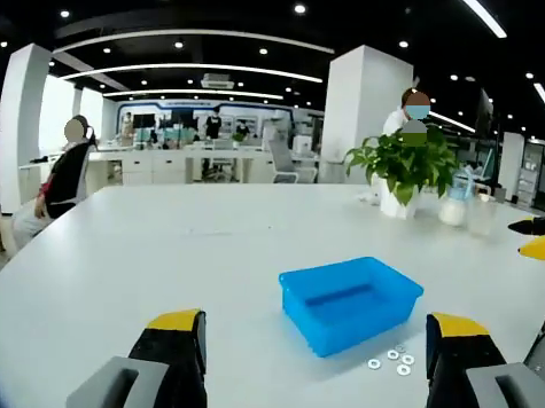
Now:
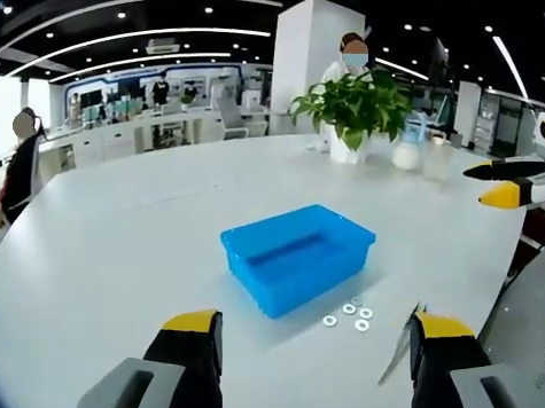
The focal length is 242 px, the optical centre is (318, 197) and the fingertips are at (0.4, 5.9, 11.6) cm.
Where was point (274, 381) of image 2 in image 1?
out of view
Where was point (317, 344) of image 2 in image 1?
[361, 384]
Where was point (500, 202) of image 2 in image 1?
[538, 254]
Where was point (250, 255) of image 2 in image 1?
[306, 297]
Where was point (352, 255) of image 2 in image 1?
[400, 305]
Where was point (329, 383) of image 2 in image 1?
out of view
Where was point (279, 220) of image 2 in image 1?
[334, 268]
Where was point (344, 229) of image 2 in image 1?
[394, 281]
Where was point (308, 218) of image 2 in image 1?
[360, 268]
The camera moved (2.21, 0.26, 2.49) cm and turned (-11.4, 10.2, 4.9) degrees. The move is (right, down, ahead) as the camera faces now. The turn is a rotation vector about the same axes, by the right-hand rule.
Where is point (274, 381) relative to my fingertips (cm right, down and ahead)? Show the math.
Match in image 1: out of view, so can't triangulate
Depth ≈ 16.7 cm
Right of the camera ≈ -3.9 cm
Down from the camera ≈ 16.2 cm
From the fingertips = (right, down, depth) - fingertips = (-3.9, 16.2, 16.7) - (0.4, 5.9, 11.6) = (-4.3, 10.3, 5.1) cm
Between the fingers? no
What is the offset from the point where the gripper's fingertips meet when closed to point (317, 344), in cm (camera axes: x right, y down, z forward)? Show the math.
Match in image 1: (361, 384)
Lens distortion: too large to triangulate
Depth ≈ 21.1 cm
Right of the camera ≈ -0.1 cm
Down from the camera ≈ 14.7 cm
From the fingertips = (right, down, depth) - fingertips = (-0.1, 14.7, 21.1) - (0.4, 5.9, 11.6) = (-0.5, 8.8, 9.5) cm
Between the fingers? no
